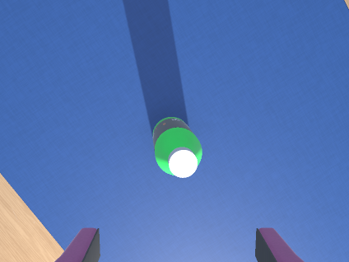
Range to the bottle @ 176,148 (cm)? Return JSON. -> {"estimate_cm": 35.5}
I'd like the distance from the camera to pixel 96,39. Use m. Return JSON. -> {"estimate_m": 0.454}
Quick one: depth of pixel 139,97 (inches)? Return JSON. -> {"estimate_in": 18.6}
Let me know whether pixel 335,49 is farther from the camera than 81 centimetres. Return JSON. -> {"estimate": false}
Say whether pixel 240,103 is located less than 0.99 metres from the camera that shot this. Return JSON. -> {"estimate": true}
